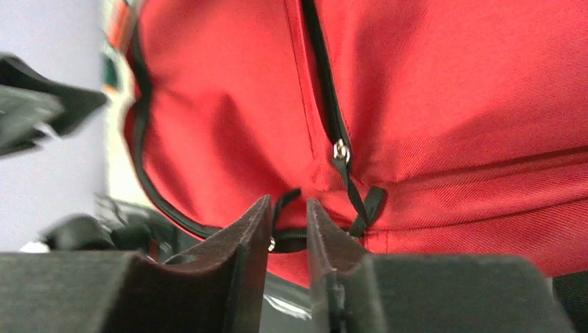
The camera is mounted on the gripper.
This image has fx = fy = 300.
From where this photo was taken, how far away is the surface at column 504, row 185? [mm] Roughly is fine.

144

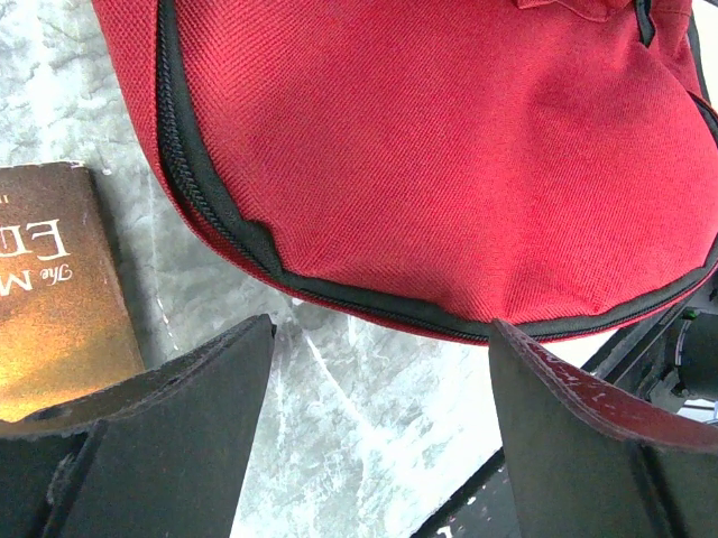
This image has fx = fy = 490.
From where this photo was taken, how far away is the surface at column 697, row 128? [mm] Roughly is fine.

202

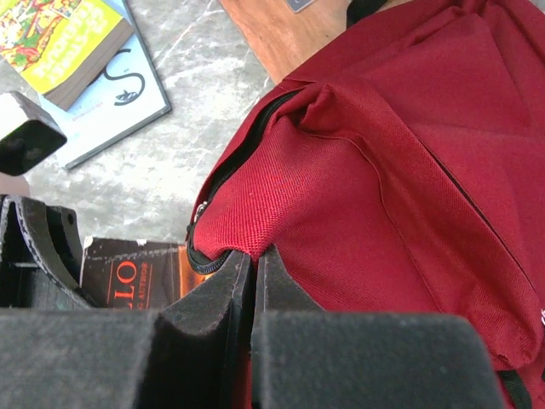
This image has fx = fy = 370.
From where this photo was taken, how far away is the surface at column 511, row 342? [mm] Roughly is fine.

246

